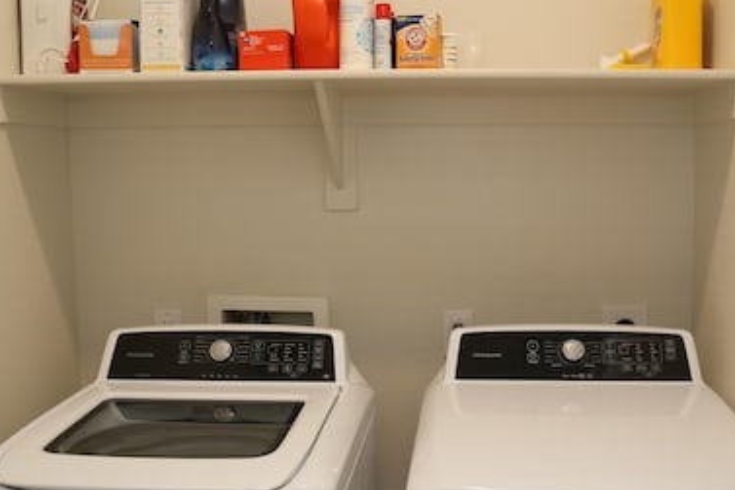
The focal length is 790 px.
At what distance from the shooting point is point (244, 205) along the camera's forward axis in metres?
2.17

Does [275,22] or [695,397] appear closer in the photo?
[695,397]

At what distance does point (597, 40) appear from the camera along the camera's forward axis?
2014mm

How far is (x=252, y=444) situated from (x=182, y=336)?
0.47m

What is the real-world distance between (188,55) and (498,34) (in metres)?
0.78

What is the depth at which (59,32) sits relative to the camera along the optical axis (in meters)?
1.92

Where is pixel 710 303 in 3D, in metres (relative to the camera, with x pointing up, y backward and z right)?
(-0.14, -1.87, 0.84)

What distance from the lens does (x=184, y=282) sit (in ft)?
7.25

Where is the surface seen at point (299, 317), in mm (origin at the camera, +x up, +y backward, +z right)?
(-198, -2173, -184)

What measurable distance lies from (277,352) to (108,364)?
0.41 metres

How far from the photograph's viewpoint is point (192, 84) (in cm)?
189

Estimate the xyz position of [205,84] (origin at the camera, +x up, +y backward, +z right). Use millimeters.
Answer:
(373, -1888, -375)

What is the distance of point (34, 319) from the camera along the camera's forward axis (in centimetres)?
201

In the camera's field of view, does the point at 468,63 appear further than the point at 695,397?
Yes

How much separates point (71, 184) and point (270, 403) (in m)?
0.92

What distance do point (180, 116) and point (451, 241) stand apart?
0.80 m

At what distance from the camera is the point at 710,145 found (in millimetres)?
1879

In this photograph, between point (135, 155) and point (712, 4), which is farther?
point (135, 155)

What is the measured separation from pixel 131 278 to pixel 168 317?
5.8 inches

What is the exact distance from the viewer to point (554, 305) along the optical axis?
2.09 metres

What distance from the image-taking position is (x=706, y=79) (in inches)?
66.0
